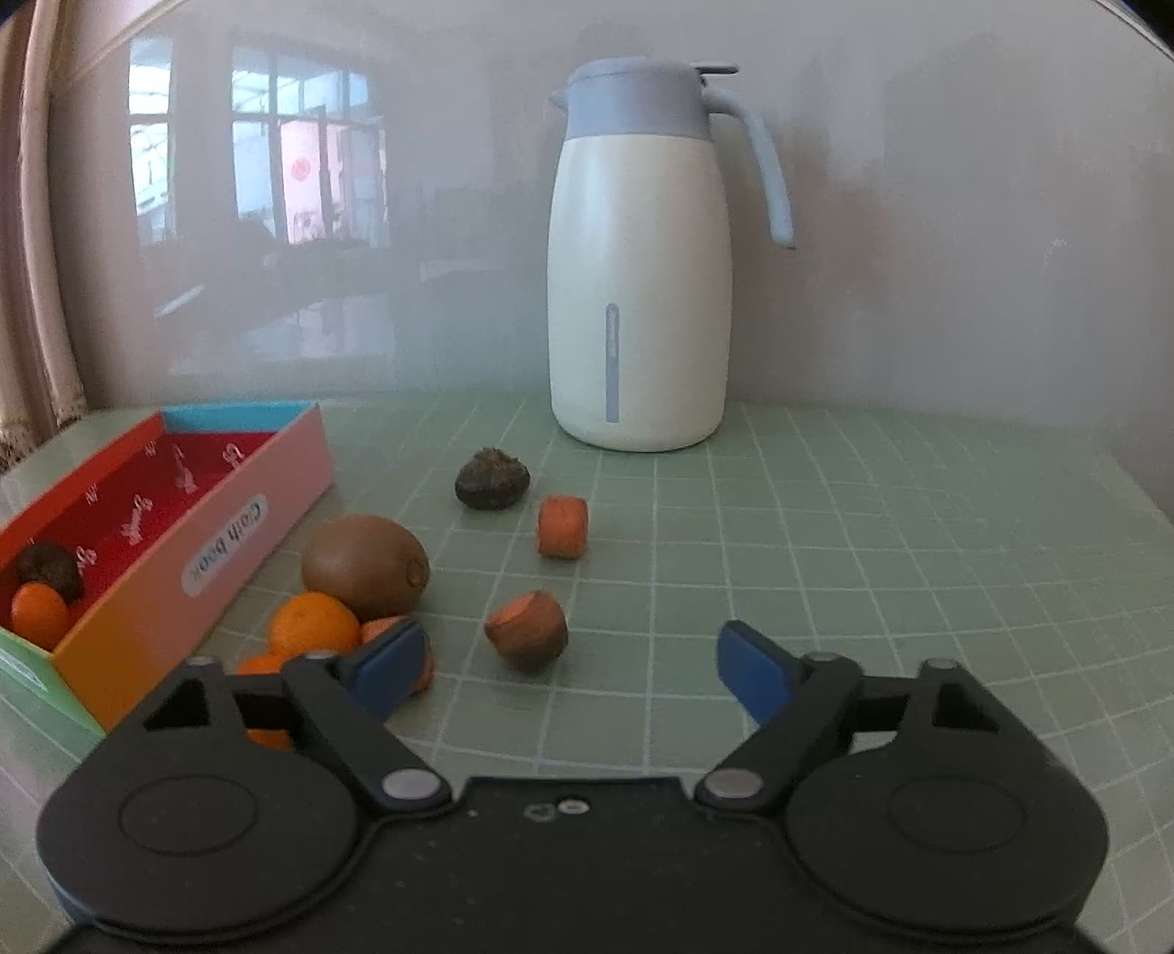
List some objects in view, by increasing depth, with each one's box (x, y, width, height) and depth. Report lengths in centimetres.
- brown chestnut: [484, 590, 85, 84], 19.8 cm
- brown kiwi: [302, 514, 128, 108], 21.4 cm
- orange carrot piece: [537, 495, 51, 64], 25.9 cm
- colorful cardboard box: [0, 402, 333, 327], 30.5 cm
- dark brown water chestnut: [454, 448, 77, 62], 30.7 cm
- white thermos jug: [548, 57, 245, 394], 31.5 cm

